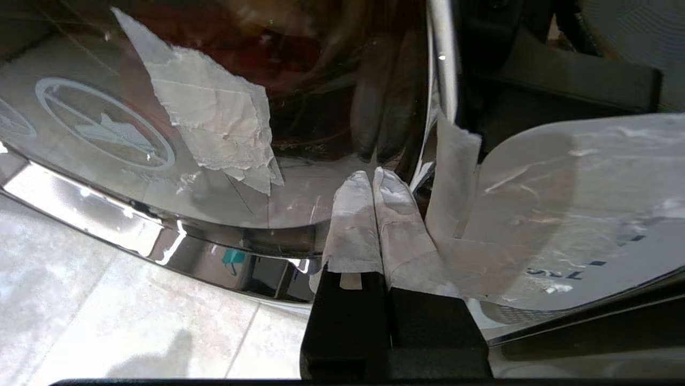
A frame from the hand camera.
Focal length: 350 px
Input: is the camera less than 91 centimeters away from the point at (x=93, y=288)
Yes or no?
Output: yes
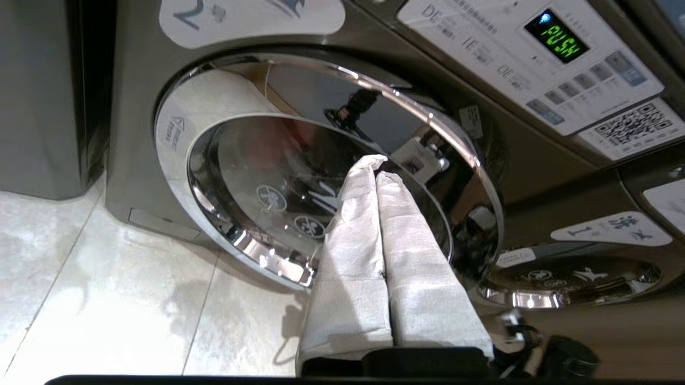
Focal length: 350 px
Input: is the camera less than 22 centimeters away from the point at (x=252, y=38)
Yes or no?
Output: no
